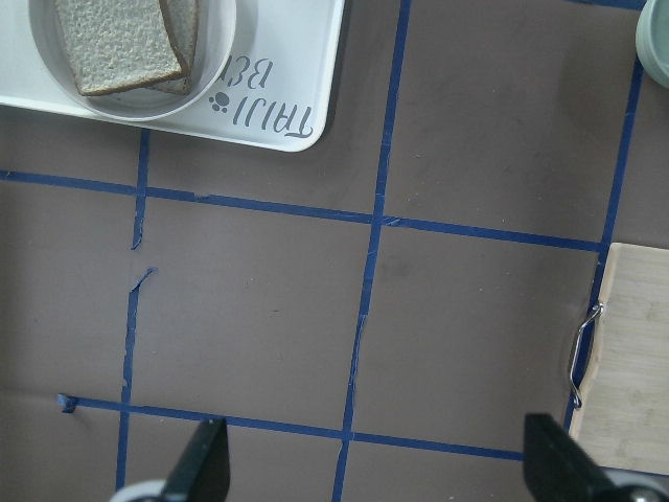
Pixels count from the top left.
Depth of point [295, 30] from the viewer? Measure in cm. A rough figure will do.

48 cm

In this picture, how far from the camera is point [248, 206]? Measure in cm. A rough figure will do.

50 cm

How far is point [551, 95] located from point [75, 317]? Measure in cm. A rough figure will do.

54 cm

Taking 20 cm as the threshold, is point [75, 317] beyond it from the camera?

yep

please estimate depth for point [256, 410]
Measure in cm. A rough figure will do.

53 cm

